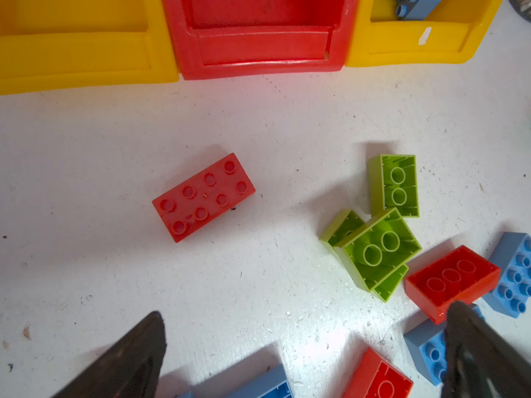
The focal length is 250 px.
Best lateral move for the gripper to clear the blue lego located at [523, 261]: left.
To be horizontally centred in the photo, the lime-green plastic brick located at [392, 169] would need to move left.
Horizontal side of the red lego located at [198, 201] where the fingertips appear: right
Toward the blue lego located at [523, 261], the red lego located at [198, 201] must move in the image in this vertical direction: down.
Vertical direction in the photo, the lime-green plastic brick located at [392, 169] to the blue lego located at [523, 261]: down.
